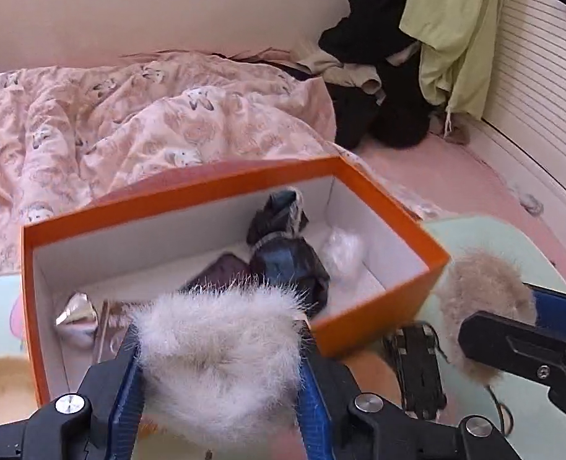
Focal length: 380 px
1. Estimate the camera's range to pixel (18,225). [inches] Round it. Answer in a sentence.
As far as I can tell, pixel (18,225) is 17 inches from the camera.
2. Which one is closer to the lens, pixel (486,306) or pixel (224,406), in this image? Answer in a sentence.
Looking at pixel (486,306) and pixel (224,406), the camera sits closer to pixel (224,406).
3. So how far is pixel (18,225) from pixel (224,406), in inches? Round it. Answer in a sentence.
distance from pixel (18,225) to pixel (224,406) is roughly 19 inches
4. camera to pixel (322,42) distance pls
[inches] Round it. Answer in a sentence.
As far as I can tell, pixel (322,42) is 51 inches from the camera.
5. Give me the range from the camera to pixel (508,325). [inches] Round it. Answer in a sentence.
The range from the camera to pixel (508,325) is 5 inches.
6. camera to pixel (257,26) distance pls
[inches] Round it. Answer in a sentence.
In camera coordinates, pixel (257,26) has a depth of 50 inches.
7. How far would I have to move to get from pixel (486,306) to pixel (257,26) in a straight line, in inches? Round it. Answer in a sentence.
The Euclidean distance from pixel (486,306) to pixel (257,26) measures 54 inches.
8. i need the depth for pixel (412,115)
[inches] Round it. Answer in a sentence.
Pixel (412,115) is at a depth of 43 inches.
